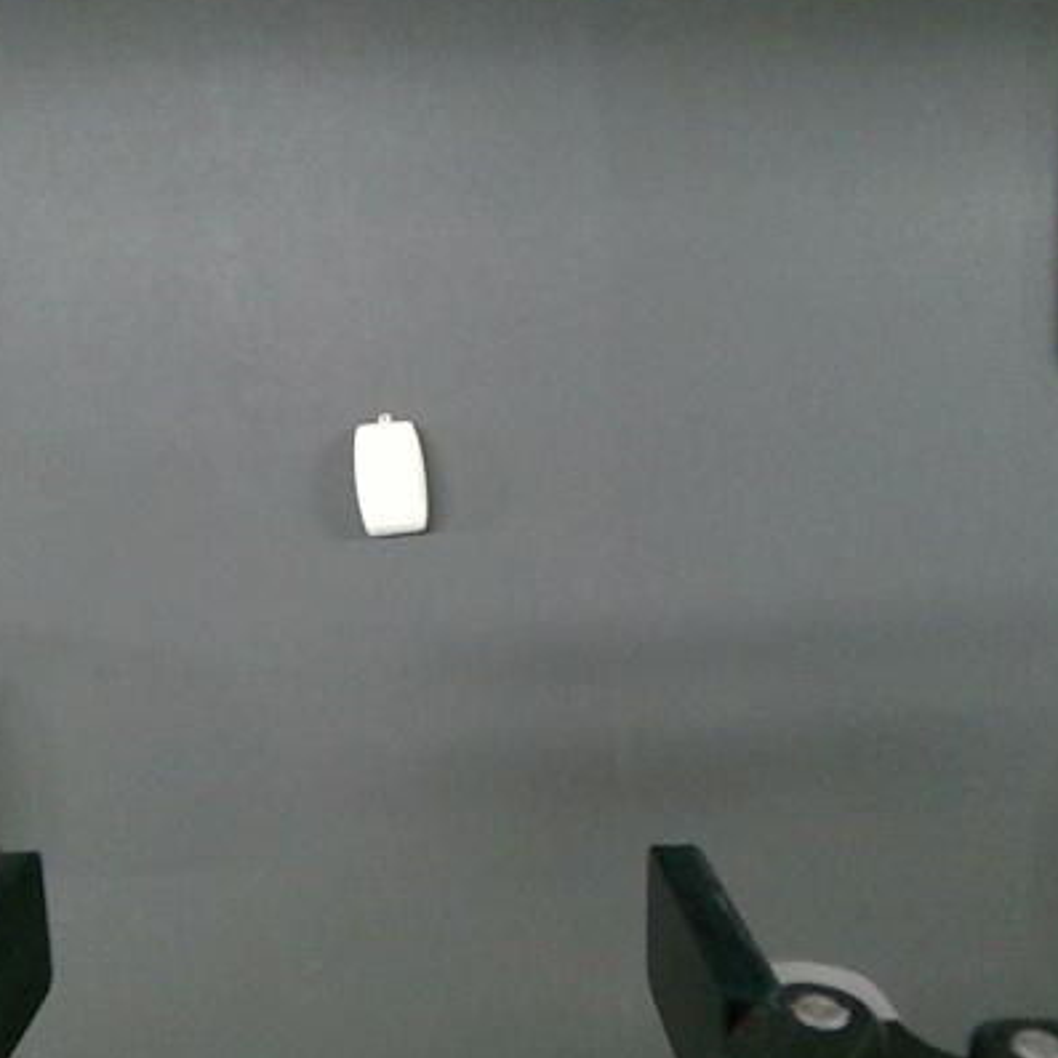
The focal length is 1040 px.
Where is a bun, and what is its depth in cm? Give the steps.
Position in the image: (395, 475)
Opposite edges: (385, 414), (395, 536)
Size in pixels = √((395 - 385)² + (536 - 414)²) = 122 px
Actual size ≈ 6.8 cm
Distance = focal length × actual size / size in pixels = 1040 × 6.8 / 122 = 58.0 cm
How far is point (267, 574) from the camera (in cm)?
60.7
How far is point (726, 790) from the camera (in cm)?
62.3
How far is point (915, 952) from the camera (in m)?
0.64
